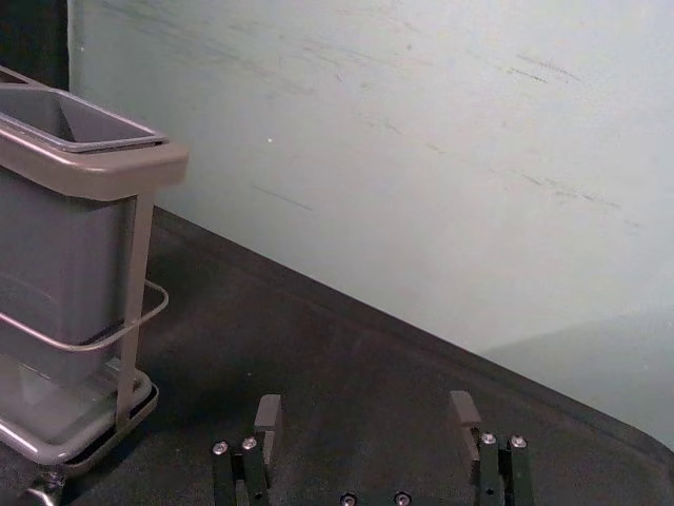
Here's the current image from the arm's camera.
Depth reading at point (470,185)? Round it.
From where the picture was taken, point (470,185) is about 64 cm away.
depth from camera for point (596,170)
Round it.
In this image, the depth of point (596,170) is roughly 58 cm.
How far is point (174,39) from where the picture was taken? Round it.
The distance between the camera and point (174,39) comes out to 71 cm.
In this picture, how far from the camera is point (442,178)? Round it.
The depth of point (442,178) is 65 cm.
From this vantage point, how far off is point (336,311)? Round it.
Relative to the camera, point (336,311) sits at a depth of 41 cm.
